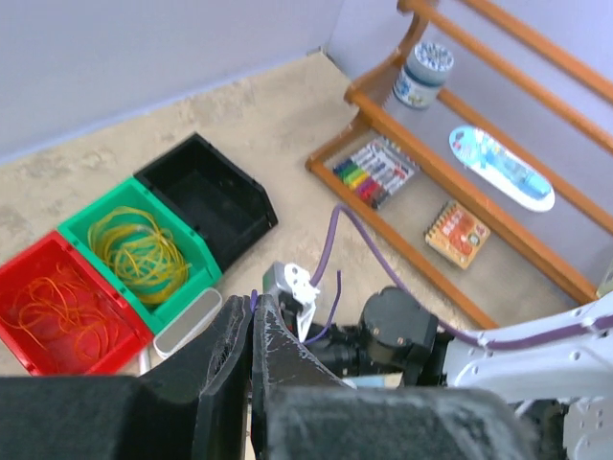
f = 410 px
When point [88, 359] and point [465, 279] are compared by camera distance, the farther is point [465, 279].
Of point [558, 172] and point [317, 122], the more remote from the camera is point [317, 122].
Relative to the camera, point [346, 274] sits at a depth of 25.4 inches.
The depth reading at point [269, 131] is 29.6 inches.
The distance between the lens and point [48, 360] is 17.7 inches.
